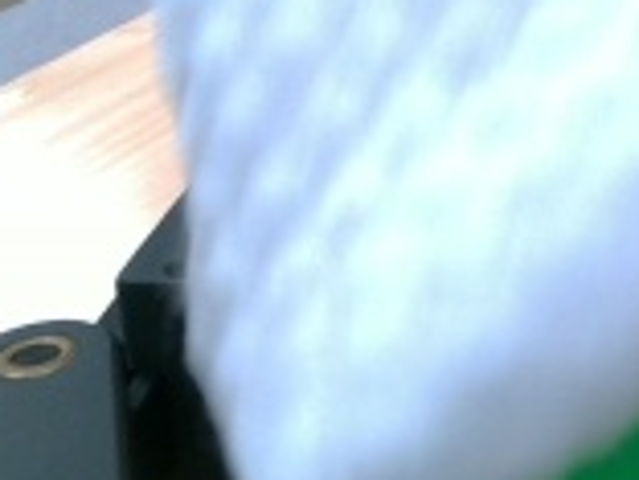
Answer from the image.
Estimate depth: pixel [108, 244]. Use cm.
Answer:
36.9
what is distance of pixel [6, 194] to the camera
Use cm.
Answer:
41.9
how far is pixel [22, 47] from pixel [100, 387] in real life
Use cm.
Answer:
217.3
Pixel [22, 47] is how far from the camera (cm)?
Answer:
211.4
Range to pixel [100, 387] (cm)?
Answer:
8.4
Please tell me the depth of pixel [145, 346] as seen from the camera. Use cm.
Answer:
9.4
